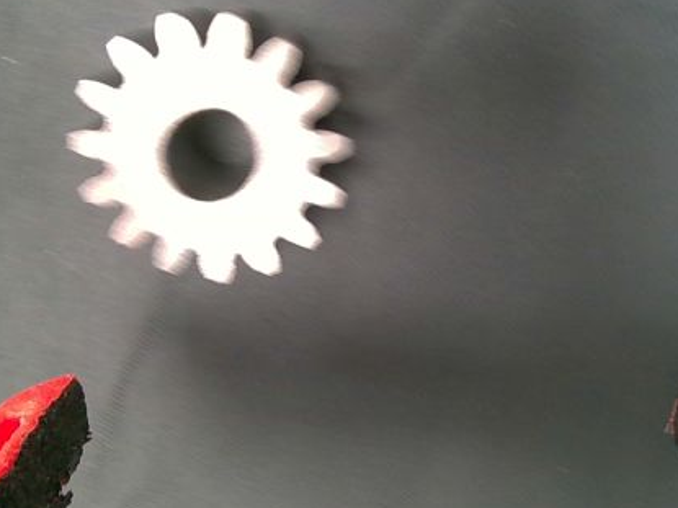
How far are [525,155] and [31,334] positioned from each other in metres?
0.106

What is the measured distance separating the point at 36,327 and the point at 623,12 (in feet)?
0.421

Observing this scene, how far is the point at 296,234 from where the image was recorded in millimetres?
101

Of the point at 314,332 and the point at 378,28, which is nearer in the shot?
the point at 378,28

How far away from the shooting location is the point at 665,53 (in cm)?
11.4

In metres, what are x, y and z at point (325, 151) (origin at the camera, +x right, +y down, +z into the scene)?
(-0.002, -0.016, 0.096)

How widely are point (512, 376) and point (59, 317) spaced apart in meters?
0.097

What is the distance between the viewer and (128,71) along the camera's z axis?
0.090 metres

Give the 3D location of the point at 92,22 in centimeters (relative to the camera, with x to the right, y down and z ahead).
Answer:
(-4.3, -4.0, 10.8)

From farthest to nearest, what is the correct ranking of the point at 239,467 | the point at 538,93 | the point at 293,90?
the point at 239,467 > the point at 538,93 > the point at 293,90

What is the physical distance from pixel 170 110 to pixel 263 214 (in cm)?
2.1

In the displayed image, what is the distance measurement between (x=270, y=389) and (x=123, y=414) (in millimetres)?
33

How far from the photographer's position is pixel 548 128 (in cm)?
11.8

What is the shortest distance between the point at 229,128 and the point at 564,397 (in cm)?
9.3

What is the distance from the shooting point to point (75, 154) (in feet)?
0.382

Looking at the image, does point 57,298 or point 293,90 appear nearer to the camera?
point 293,90

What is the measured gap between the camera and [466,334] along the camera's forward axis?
0.134 m

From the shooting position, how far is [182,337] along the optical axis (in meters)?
0.132

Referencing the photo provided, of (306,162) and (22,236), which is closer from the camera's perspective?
(306,162)

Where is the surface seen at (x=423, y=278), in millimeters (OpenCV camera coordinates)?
(17, 5, 129)

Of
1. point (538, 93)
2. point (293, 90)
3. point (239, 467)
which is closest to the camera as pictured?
point (293, 90)

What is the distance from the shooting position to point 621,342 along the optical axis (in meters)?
0.136

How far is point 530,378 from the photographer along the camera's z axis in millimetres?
139
